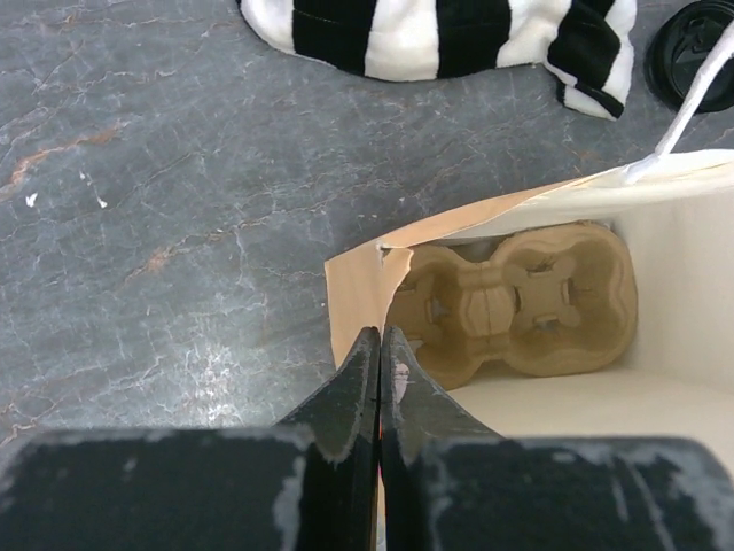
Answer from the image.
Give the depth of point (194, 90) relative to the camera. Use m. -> Maybe 0.382 m.
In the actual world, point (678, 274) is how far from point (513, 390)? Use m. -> Approximately 0.127 m.
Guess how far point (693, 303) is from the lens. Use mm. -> Roughly 283 mm from the viewpoint.
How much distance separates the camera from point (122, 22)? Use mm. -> I'd estimate 377 mm.
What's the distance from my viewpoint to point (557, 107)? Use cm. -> I'd say 42.2 cm.
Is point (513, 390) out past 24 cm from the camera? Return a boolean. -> true
